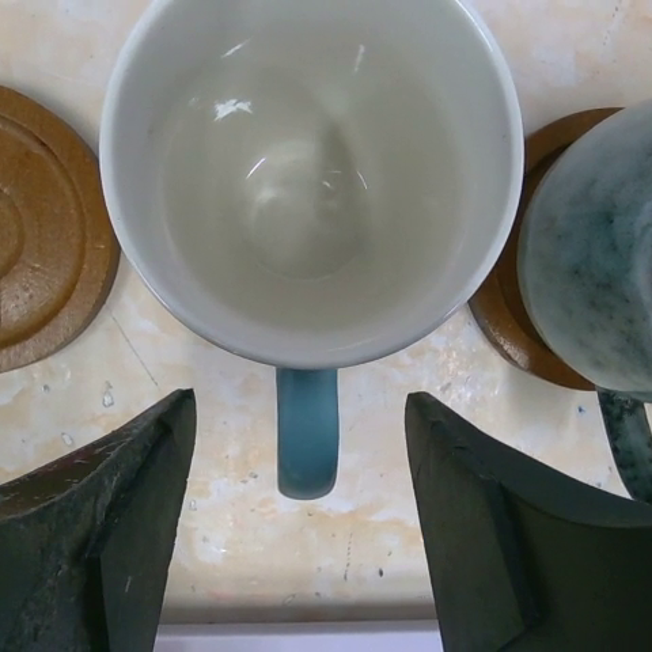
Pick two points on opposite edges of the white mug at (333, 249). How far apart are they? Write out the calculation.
True size ≈ 7.3 cm
Edges: (122, 249), (500, 249)
Apparent size = 500 - 122 = 378 px
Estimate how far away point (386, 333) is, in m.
0.11
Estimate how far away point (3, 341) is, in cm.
20.3
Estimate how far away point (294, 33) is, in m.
0.12
